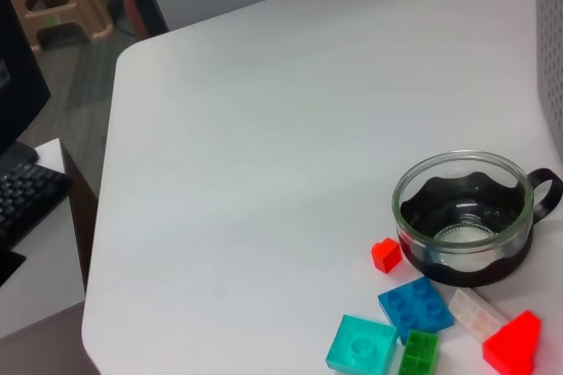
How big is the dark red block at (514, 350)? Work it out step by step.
Real size ~ 3.2 cm
Endpoints: (496, 369), (540, 326)
Apparent size = sqrt((540 - 496)**2 + (369 - 326)**2) = 62 px
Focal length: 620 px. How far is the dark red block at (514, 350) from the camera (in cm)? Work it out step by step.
Distance from the camera = focal length * real size / apparent size = 620 * 3.2 / 62 = 32.0 cm
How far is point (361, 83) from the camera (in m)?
0.53
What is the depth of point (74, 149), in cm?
203.1
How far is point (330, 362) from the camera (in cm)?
34.5
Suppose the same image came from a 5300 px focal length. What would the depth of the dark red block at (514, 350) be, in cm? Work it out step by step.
Distance from the camera = focal length * real size / apparent size = 5300 * 3.2 / 62 = 273.5 cm
